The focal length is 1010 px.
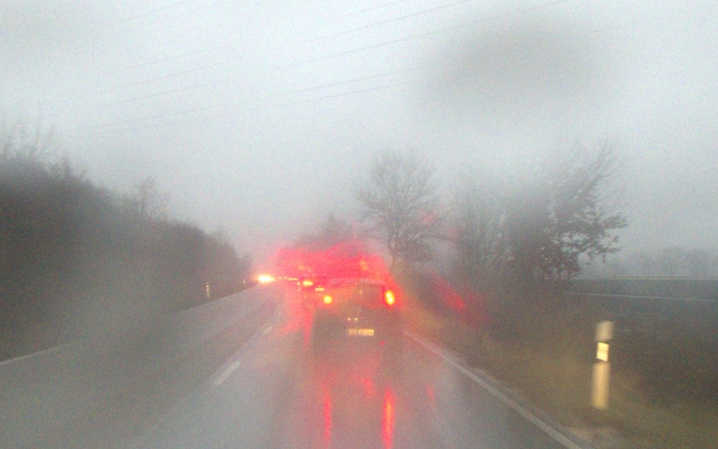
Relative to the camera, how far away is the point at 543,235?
33.6 m

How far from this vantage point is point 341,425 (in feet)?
57.4

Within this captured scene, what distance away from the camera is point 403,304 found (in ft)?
58.2

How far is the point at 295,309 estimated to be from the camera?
4594cm

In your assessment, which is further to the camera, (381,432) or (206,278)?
(206,278)

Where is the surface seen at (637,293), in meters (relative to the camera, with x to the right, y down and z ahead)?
(3.17, 0.75, 11.40)

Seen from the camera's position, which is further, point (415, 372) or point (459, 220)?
point (459, 220)

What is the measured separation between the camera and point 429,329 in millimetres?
17588

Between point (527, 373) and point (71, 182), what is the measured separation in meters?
34.3

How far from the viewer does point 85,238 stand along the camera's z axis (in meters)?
45.8

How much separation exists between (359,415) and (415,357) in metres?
1.39

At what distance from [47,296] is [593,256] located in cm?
1904

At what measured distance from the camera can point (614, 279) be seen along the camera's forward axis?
11.4 metres

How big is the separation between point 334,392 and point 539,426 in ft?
23.8

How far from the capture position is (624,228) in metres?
33.7

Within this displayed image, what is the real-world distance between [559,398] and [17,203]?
2548 centimetres

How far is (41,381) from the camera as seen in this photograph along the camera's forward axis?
46.7ft

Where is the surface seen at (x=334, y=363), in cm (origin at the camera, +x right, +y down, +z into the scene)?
(-43, 234, 1758)

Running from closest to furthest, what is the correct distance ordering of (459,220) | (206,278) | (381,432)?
(381,432) < (459,220) < (206,278)

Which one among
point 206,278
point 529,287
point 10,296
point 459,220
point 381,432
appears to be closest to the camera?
point 381,432

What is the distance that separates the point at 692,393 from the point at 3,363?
11.6 meters

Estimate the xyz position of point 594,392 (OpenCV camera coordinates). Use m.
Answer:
(2.68, 1.82, 11.41)
